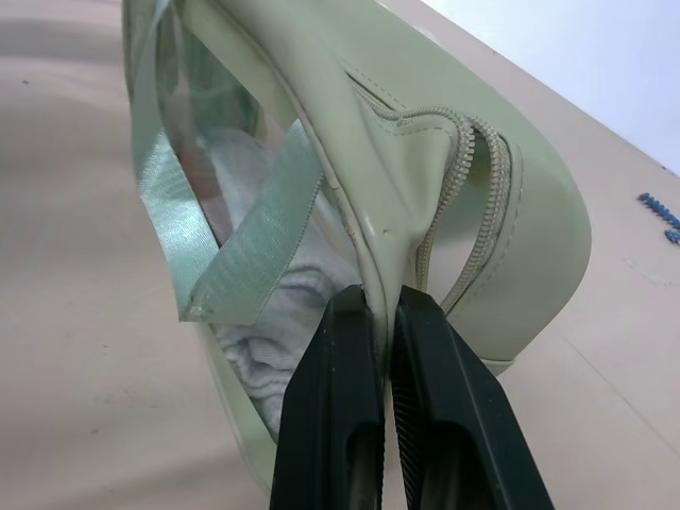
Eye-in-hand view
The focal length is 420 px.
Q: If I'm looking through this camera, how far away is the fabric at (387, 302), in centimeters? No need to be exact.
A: 8 centimeters.
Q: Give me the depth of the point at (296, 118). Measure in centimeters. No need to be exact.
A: 10 centimeters.
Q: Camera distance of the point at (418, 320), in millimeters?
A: 73 millimeters.
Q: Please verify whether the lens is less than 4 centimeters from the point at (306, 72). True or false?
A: False.
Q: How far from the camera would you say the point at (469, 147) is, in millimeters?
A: 90 millimeters.
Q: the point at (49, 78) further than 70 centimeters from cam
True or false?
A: False.
